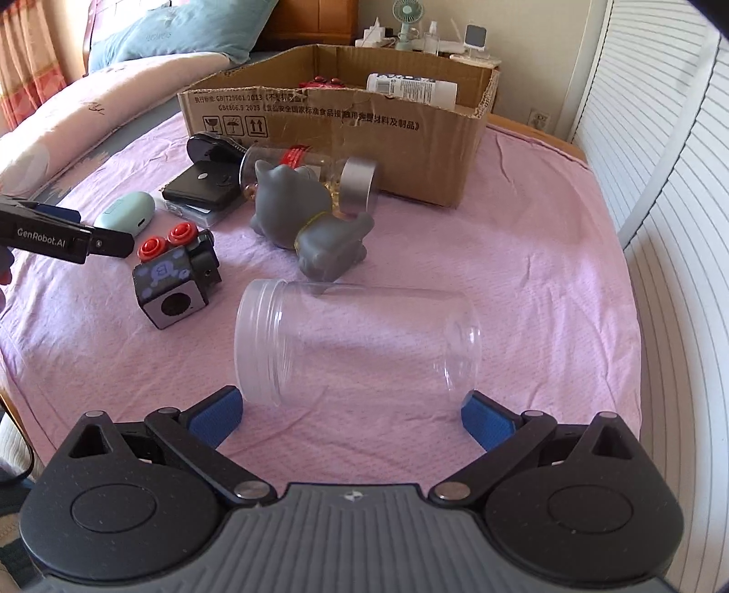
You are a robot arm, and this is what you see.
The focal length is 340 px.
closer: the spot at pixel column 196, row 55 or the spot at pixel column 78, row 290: spot at pixel column 78, row 290
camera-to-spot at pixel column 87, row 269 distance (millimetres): 203
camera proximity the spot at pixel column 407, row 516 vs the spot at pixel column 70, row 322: spot at pixel column 407, row 516
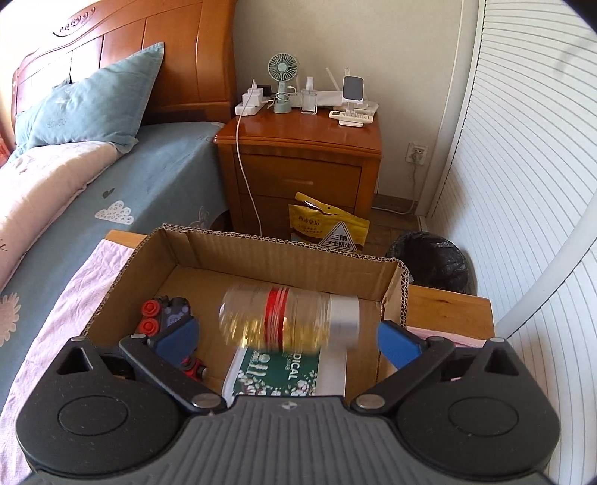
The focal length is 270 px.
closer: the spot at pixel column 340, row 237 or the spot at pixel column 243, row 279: spot at pixel column 243, row 279
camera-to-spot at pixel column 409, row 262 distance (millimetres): 791
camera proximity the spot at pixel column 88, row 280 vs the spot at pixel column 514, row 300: spot at pixel column 88, row 280
